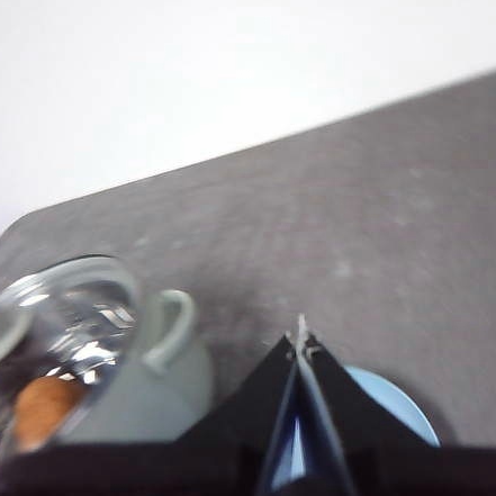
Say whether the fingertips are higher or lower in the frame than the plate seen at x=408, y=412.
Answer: Higher
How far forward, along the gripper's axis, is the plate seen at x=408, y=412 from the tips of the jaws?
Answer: Approx. 188 millimeters
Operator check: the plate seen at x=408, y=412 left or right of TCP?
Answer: Right
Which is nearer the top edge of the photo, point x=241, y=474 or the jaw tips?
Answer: The jaw tips
